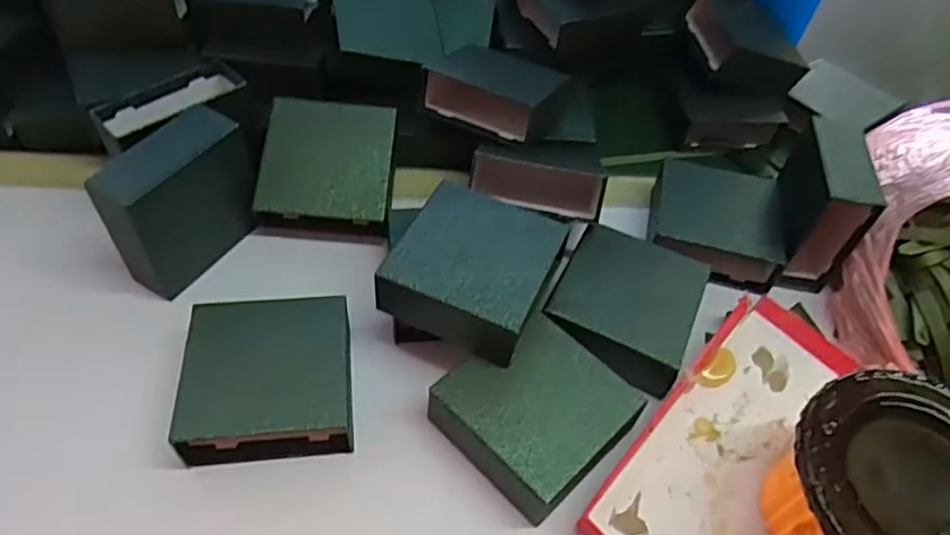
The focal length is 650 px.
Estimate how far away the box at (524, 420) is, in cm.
38.1
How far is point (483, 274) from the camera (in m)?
0.38
